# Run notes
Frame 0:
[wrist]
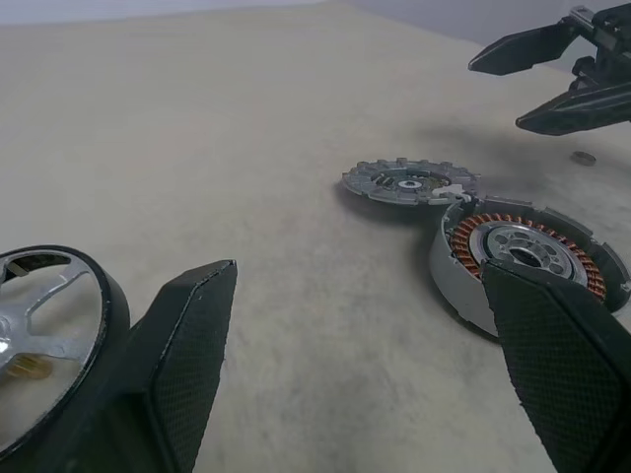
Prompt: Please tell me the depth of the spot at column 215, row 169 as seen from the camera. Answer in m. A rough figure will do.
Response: about 0.25 m

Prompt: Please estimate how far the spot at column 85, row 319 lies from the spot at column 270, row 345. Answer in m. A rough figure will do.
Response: about 0.08 m

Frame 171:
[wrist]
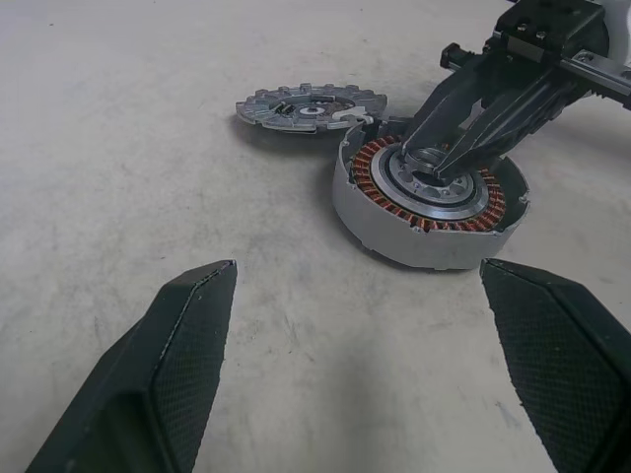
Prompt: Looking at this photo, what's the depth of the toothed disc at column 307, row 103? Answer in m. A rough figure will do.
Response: about 0.22 m

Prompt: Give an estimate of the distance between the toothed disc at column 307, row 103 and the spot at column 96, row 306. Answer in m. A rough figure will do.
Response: about 0.15 m

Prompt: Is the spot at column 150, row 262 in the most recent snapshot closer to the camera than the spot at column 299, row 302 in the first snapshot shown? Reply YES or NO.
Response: YES

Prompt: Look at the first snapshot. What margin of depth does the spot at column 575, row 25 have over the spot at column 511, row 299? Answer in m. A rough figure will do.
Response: about 0.15 m

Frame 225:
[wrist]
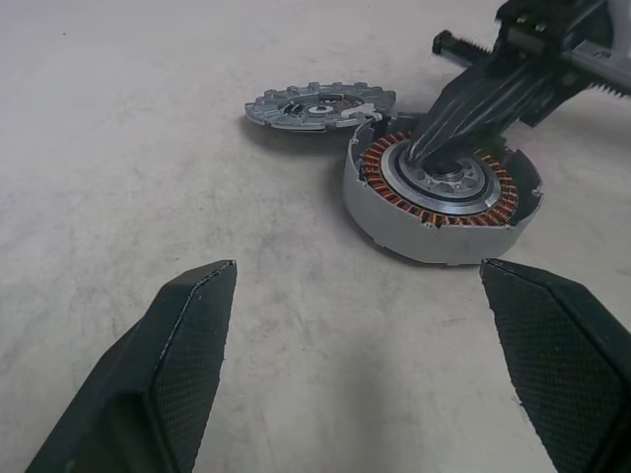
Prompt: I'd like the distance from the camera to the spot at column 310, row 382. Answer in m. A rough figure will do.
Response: about 0.12 m

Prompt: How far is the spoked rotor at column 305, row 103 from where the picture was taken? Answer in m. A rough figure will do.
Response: about 0.22 m

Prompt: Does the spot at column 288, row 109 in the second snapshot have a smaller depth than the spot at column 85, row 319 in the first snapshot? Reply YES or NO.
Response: NO

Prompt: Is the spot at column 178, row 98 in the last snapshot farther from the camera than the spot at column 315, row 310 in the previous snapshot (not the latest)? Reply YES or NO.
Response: YES

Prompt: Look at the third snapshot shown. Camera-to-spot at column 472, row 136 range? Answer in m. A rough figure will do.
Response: about 0.17 m

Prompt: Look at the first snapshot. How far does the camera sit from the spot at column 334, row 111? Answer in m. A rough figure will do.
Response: about 0.33 m

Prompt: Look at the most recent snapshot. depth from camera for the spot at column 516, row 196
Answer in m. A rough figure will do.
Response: about 0.17 m

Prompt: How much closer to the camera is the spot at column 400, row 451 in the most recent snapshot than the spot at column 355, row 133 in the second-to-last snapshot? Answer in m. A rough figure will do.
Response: 0.07 m

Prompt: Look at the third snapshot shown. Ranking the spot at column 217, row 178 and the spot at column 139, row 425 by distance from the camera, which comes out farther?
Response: the spot at column 217, row 178

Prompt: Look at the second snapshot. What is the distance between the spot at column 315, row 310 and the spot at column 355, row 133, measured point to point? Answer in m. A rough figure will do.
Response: about 0.09 m

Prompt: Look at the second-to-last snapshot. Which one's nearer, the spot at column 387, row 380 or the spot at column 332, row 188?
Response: the spot at column 387, row 380

